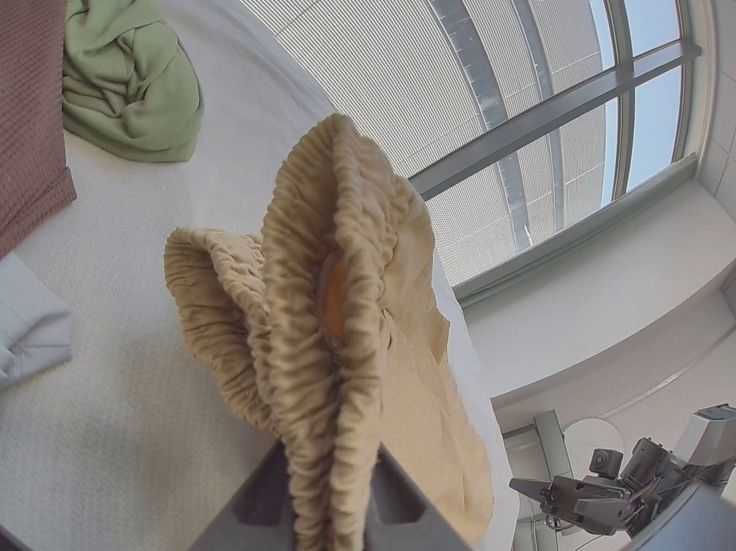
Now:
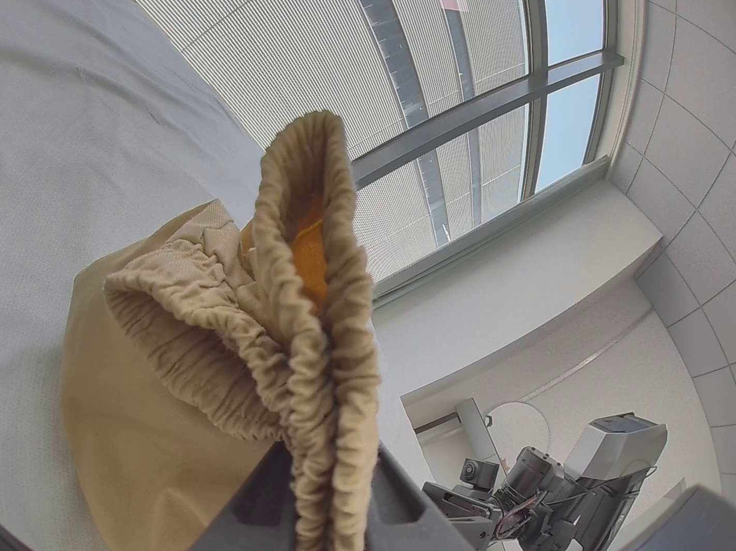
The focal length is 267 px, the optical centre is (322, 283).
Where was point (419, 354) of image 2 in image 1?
[504, 358]
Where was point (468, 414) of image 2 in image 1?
[547, 426]
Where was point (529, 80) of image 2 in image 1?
[616, 72]
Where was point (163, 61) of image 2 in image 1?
[279, 52]
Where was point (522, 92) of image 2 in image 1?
[611, 85]
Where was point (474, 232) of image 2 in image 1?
[562, 235]
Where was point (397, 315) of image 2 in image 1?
[484, 317]
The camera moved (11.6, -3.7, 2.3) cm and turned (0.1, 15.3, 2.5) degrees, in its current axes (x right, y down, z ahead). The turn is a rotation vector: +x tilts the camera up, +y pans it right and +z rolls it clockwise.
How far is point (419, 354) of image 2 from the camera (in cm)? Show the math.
Match in image 1: (504, 358)
Lens distortion: too large to triangulate
Estimated depth ≈ 191.0 cm
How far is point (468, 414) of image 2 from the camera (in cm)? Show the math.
Match in image 1: (547, 426)
Lens distortion: too large to triangulate
Estimated depth ≈ 186.3 cm
